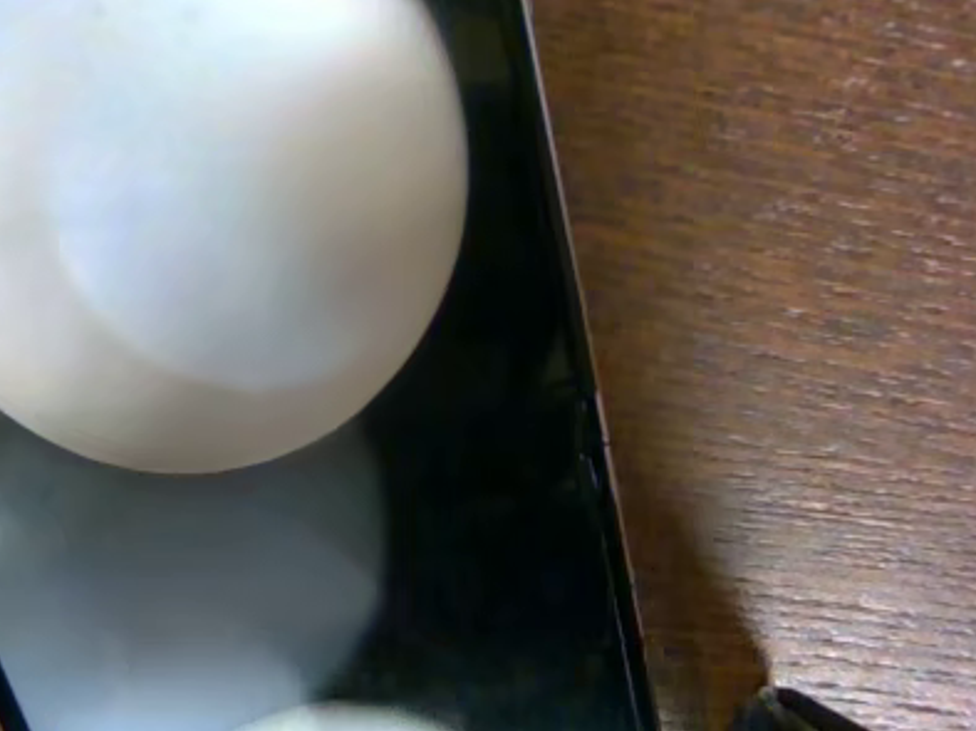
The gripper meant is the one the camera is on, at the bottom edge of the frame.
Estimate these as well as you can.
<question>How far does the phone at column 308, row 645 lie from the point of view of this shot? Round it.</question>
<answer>4 inches.</answer>
